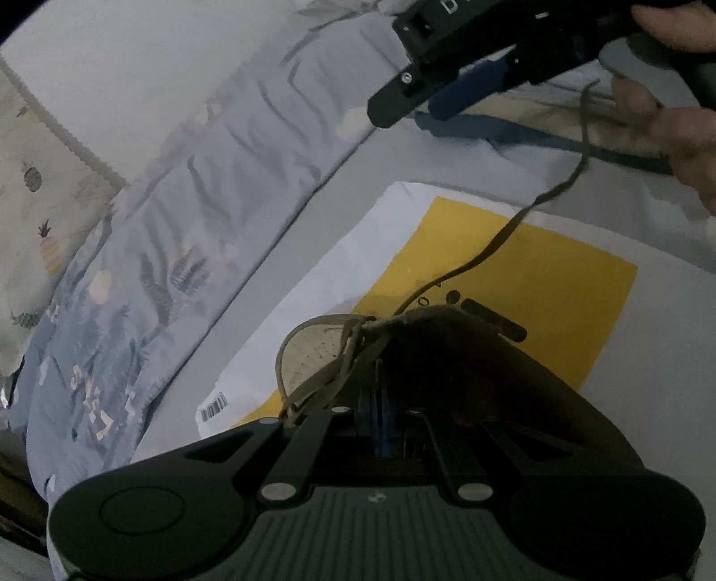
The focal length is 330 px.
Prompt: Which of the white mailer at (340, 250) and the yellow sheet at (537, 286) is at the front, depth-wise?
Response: the yellow sheet

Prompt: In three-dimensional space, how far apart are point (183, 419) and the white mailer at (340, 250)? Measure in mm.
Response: roughly 285 millimeters

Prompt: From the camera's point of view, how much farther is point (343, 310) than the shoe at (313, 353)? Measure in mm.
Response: roughly 66 millimeters

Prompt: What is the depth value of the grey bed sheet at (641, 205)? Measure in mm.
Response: roughly 202 millimeters

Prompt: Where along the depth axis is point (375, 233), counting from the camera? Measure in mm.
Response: roughly 327 millimeters

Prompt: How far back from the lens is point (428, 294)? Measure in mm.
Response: roughly 261 millimeters

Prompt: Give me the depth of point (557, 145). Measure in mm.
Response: roughly 284 millimeters

